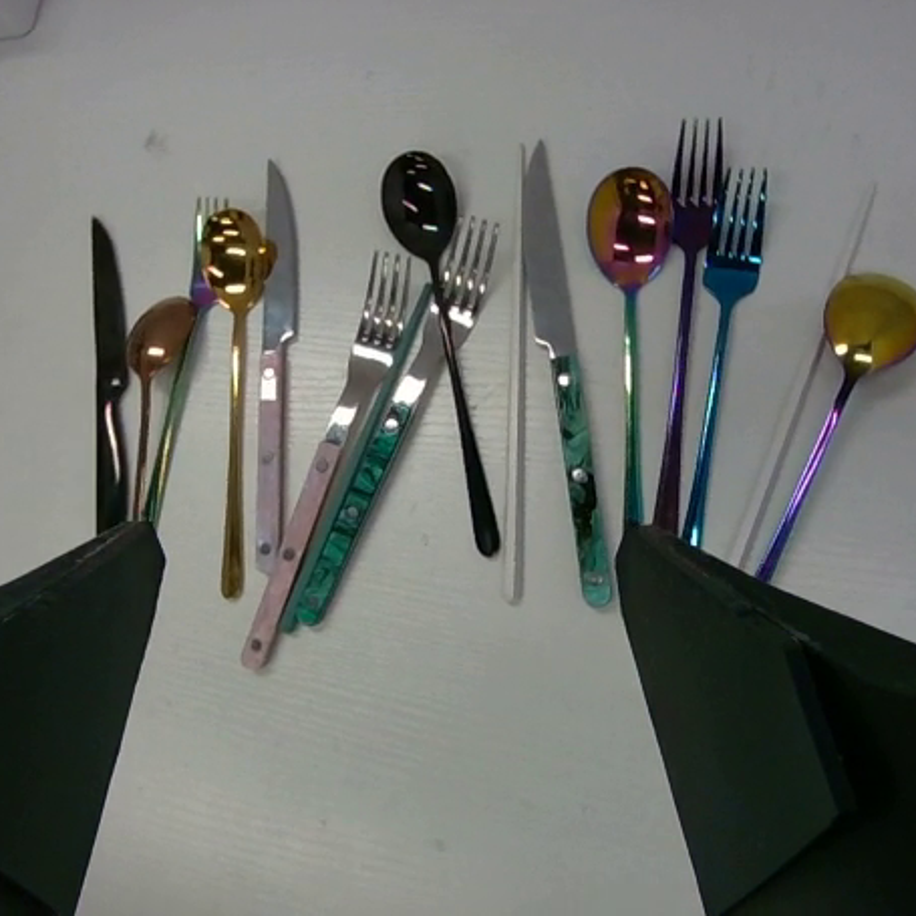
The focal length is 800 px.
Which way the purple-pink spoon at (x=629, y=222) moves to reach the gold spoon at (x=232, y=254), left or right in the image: left.
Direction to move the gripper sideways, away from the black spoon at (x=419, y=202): left.
